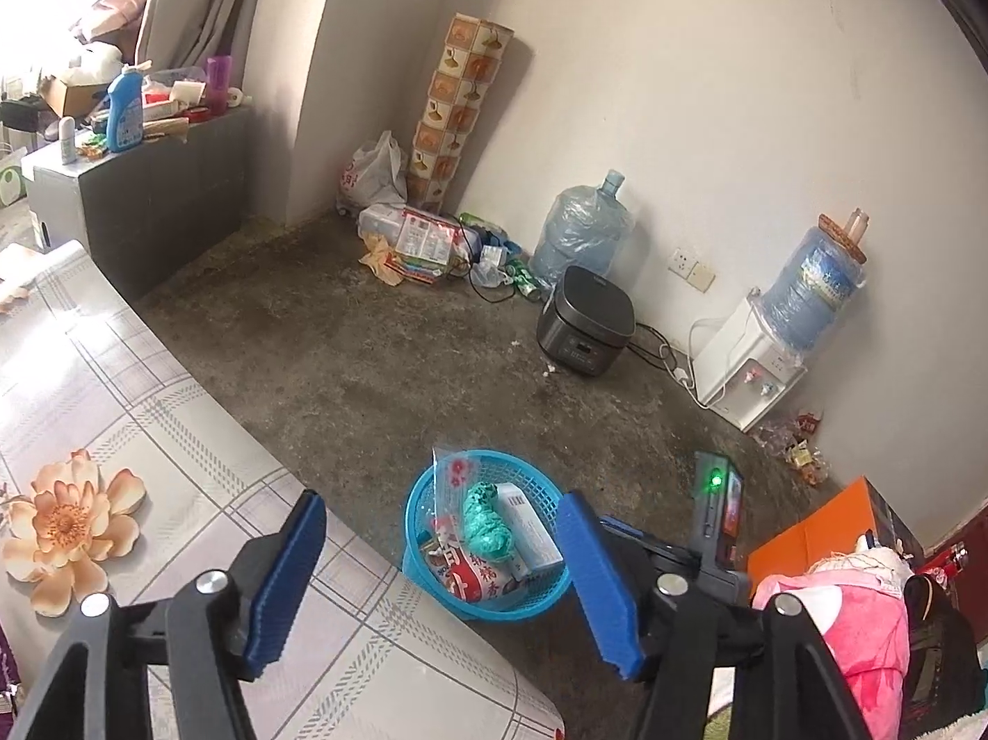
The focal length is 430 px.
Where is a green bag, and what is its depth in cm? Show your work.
Pixel: (485, 529)
Opposite edges: (462, 531), (502, 518)
Size in the image = √((502 - 462)² + (531 - 518)²) = 42 px
Actual size ≈ 5.4 cm
Distance = focal length × actual size / size in the image = 430 × 5.4 / 42 = 55.3 cm
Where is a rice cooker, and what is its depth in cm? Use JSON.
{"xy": [586, 331], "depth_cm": 103.7}
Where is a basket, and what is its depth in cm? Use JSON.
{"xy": [419, 518], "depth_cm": 56.6}
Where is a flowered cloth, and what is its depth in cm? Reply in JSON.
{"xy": [158, 483], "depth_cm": 21.2}
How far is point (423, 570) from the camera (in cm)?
48.8
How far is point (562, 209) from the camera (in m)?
1.189
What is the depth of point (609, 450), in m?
1.010
